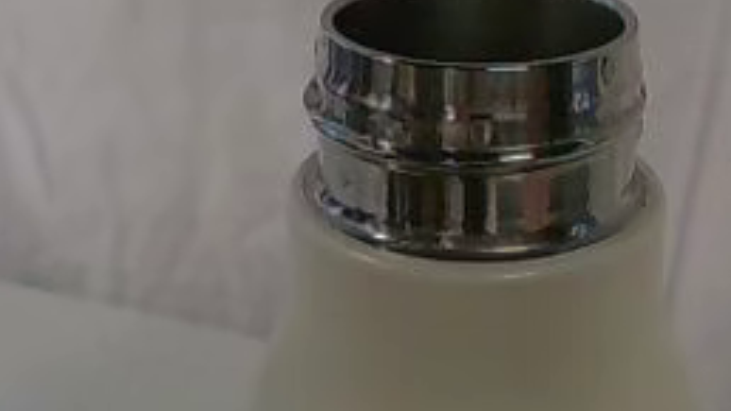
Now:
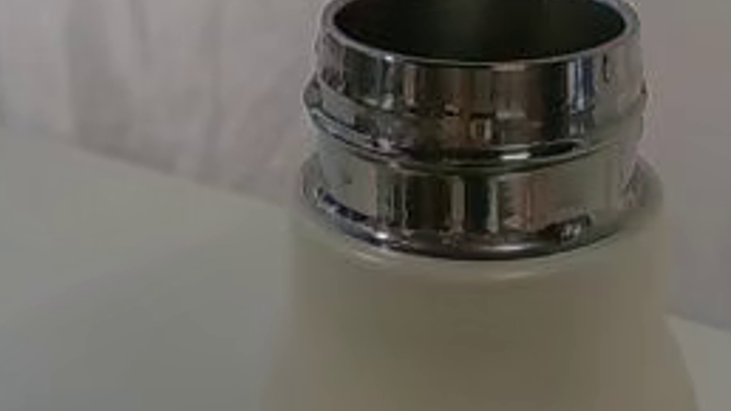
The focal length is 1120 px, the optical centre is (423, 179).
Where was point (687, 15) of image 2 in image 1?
hidden
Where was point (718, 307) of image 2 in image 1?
hidden
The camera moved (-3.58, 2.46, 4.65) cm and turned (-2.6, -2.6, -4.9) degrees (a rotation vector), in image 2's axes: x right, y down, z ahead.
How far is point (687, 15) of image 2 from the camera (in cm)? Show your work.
In image 1: hidden, so can't triangulate
Depth ≈ 48.7 cm
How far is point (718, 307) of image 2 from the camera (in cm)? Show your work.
In image 1: hidden, so can't triangulate
Depth ≈ 53.2 cm
